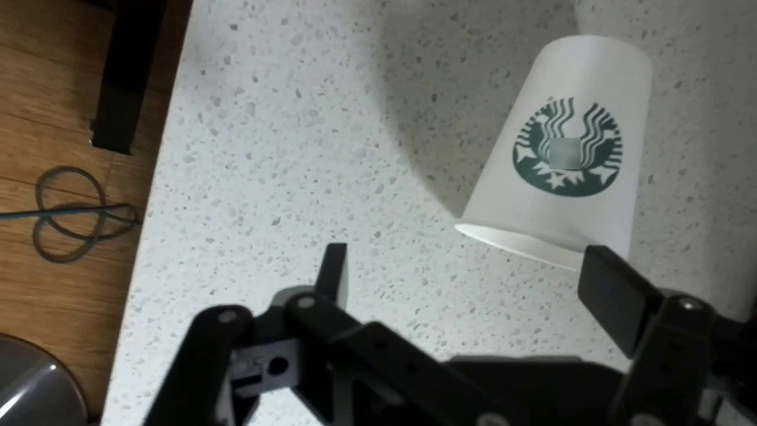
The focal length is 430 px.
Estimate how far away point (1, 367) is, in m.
1.039
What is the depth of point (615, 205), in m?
0.169
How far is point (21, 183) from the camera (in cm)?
98.4
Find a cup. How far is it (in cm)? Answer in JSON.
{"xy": [565, 151], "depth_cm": 17.0}
